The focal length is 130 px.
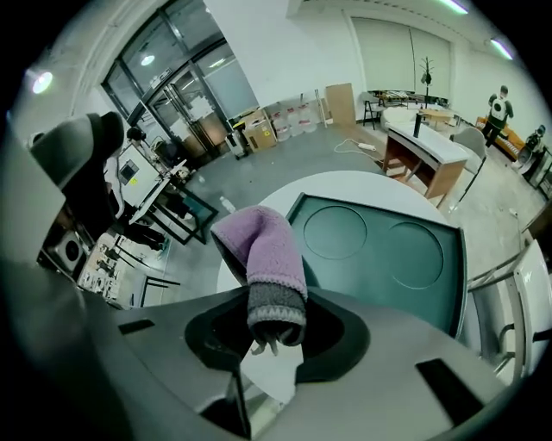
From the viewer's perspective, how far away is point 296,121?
2.016 m

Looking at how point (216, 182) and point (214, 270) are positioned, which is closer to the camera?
point (214, 270)

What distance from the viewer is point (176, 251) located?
152.2 centimetres

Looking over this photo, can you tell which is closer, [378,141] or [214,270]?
[214,270]

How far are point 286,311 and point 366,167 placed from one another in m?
1.551

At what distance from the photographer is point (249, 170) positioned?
1.962 m

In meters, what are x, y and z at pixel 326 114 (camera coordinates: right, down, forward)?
(0.994, -2.331, 2.226)

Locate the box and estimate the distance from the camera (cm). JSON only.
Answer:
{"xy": [388, 258], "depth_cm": 11.7}

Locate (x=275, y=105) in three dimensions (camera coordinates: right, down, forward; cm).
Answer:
(-8.0, -214.4, 190.4)

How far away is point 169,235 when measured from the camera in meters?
1.866

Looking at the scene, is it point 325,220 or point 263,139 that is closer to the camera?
point 325,220

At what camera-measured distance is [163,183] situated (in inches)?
35.78

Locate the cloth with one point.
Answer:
(263, 250)

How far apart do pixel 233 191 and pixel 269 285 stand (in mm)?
1901

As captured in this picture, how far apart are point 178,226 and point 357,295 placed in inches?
100.98

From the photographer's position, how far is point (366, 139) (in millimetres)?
1634

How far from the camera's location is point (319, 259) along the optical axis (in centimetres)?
14.9

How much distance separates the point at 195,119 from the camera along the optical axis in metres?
2.340

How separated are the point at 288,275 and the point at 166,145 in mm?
4134
